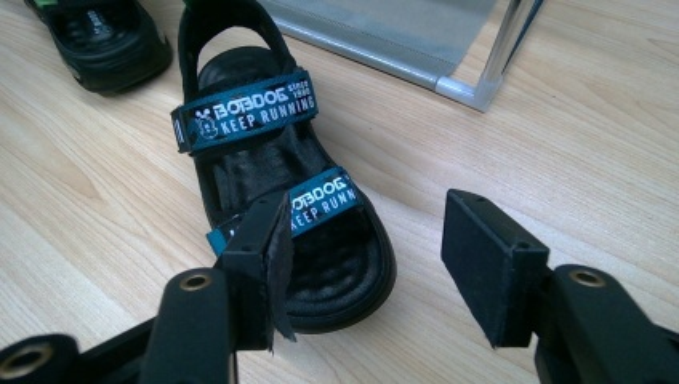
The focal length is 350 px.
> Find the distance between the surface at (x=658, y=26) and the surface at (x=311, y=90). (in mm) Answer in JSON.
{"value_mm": 259}
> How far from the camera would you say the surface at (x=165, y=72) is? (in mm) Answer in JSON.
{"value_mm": 269}
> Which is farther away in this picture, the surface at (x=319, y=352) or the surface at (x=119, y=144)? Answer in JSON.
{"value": "surface at (x=119, y=144)"}
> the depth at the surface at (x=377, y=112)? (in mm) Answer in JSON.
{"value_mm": 233}
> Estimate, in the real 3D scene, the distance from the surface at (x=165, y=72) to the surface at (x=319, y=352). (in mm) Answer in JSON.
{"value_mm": 234}
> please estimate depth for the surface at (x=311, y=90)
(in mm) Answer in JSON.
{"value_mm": 147}
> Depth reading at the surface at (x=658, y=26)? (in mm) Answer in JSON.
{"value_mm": 239}
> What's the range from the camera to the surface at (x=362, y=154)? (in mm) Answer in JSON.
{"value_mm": 221}
